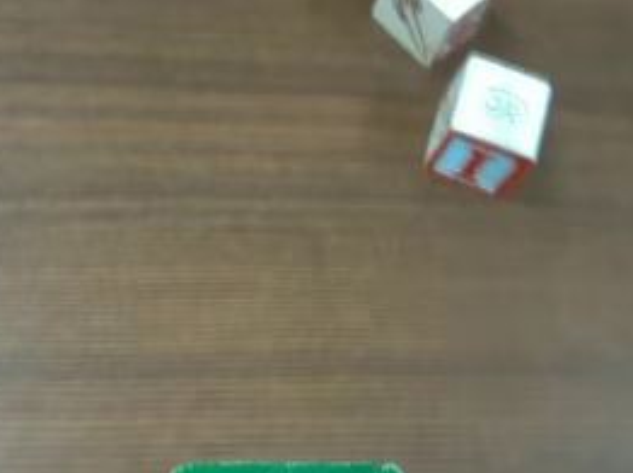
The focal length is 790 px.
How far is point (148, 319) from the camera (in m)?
0.243
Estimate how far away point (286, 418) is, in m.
0.240
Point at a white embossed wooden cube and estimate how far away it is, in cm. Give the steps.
Location: (489, 129)
Edges: (469, 184), (512, 69)
Apparent span = sqrt((512 - 469)^2 + (184 - 69)^2) = 123 px
Actual span: about 4.0 cm
Depth = focal length * actual span / apparent span = 790 * 4.0 / 123 = 25.7 cm
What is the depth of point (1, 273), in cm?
24.0
